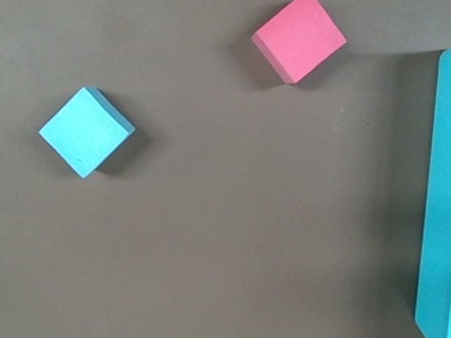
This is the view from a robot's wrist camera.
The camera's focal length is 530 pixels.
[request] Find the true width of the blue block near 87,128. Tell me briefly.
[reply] Width-wise, the blue block near 87,128 comes in at 67 mm.
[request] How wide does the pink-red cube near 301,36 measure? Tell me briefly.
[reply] The width across the pink-red cube near 301,36 works out to 65 mm.
